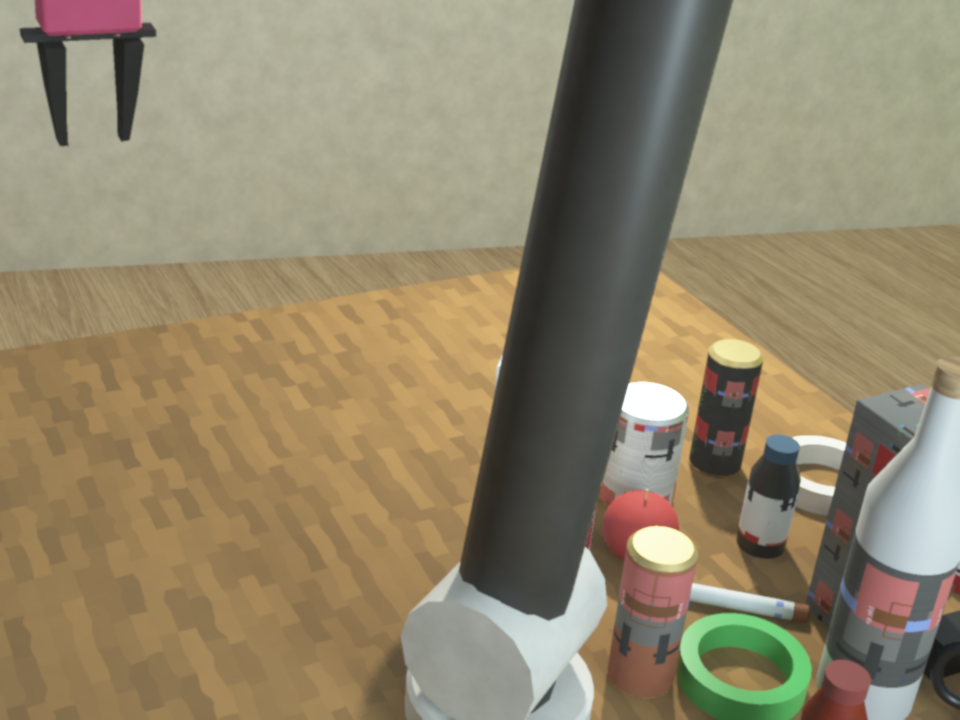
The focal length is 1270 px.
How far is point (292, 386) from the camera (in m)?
1.370
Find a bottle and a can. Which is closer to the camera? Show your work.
Bottle: at (903, 558), depth: about 91.4 cm
Can: at (647, 443), depth: about 116.1 cm
Depths: 91.4 < 116.1
Closer to the camera: bottle
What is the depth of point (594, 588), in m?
0.932
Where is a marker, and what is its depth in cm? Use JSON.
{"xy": [749, 603], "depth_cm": 108.9}
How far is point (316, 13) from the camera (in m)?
3.331
